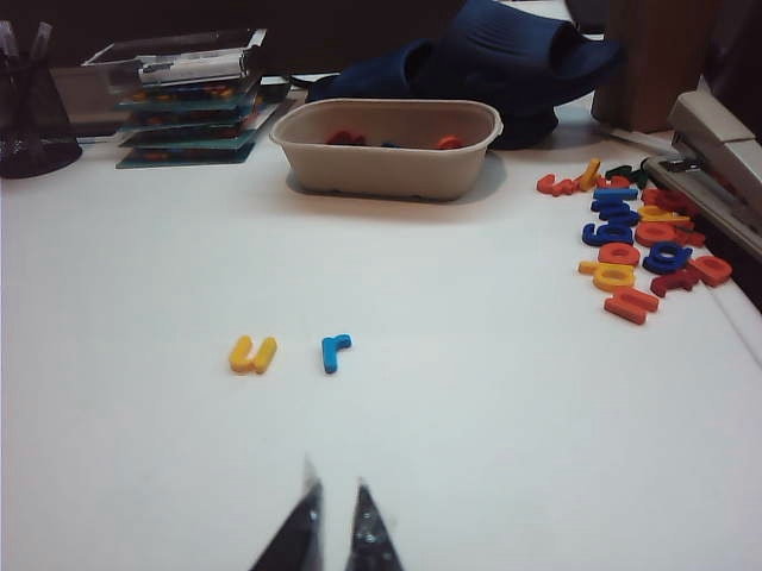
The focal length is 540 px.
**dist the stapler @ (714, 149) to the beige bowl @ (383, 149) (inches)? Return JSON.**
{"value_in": 9.1}

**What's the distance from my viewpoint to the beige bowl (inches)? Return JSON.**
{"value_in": 16.0}

